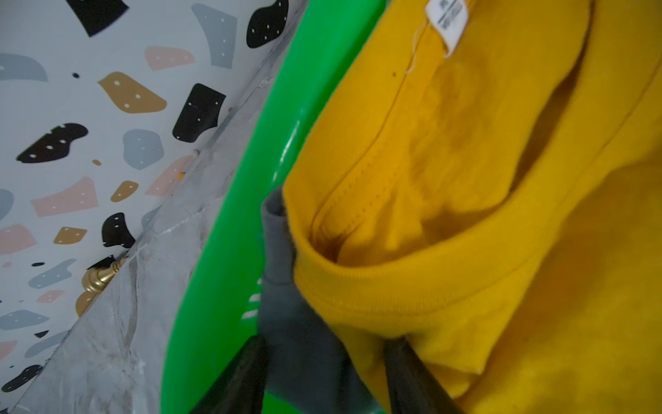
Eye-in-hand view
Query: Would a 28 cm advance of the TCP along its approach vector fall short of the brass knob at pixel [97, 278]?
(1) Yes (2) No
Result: 2
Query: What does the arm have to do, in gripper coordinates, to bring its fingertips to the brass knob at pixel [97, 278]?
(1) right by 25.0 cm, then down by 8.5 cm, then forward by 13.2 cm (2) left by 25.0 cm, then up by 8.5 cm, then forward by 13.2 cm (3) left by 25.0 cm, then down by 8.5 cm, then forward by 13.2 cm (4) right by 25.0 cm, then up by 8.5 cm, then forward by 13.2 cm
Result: 3
